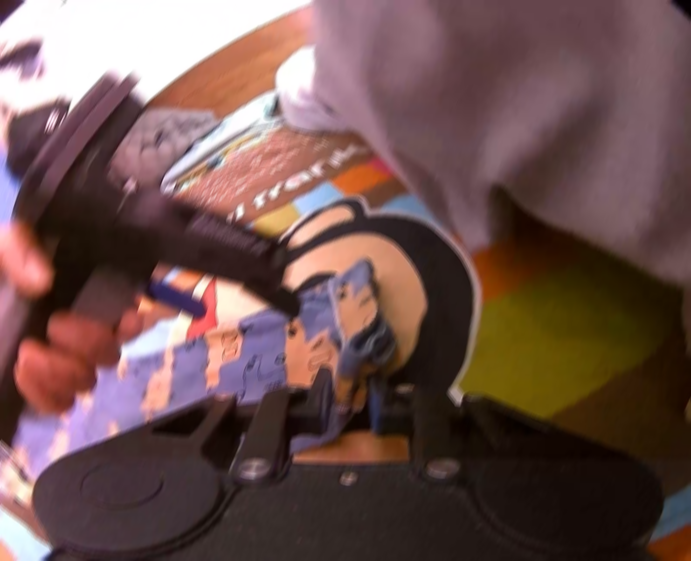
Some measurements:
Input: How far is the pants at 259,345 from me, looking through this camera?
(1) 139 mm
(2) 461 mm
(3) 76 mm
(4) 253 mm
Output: 4
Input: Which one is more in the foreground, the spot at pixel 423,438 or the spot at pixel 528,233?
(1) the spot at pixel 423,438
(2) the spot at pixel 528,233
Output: 1
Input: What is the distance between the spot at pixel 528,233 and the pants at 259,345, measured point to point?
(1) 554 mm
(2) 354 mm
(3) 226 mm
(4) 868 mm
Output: 3
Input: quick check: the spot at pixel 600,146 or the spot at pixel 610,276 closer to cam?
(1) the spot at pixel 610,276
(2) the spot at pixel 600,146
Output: 2
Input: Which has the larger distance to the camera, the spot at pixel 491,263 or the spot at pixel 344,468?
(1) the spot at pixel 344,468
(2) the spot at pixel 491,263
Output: 2
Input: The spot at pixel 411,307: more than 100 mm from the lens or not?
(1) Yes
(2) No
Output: 1
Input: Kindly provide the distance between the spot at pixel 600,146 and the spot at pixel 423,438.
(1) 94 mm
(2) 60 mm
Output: 1
